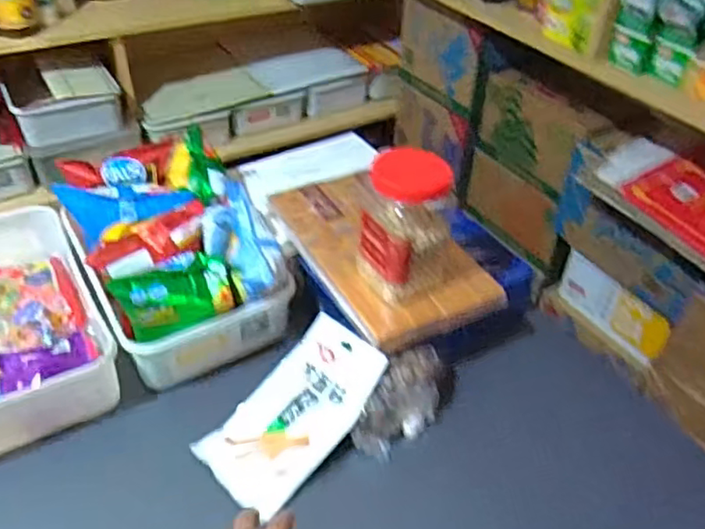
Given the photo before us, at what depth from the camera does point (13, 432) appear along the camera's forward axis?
28.14 inches

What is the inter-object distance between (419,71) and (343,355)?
1.075 m

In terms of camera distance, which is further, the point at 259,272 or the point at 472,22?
the point at 472,22

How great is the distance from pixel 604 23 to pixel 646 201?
33.0 centimetres

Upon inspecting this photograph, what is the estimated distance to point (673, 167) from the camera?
47.46 inches

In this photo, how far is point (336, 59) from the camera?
5.706 ft

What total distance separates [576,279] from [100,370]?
1.098 metres

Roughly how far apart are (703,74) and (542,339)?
0.528 metres

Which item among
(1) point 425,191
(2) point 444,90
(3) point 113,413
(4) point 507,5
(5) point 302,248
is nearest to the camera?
(1) point 425,191

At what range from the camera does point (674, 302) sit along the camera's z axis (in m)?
1.240

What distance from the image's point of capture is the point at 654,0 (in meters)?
1.009

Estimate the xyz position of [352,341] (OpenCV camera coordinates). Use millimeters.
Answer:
(1, 95, 769)

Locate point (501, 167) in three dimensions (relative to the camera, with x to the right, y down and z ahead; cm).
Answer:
(37.6, -24.4, 154.4)

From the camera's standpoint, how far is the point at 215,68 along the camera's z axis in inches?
67.65

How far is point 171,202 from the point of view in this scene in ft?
2.792

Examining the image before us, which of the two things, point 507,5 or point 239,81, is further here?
point 239,81

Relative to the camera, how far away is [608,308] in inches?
55.71

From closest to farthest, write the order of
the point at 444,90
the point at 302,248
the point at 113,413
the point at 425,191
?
1. the point at 425,191
2. the point at 113,413
3. the point at 302,248
4. the point at 444,90

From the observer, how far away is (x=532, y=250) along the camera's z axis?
155.7cm

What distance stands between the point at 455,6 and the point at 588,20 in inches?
16.78

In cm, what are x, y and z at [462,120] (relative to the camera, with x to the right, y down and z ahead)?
(28.0, -36.8, 157.4)

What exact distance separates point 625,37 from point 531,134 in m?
0.370

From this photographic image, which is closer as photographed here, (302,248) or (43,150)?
(302,248)
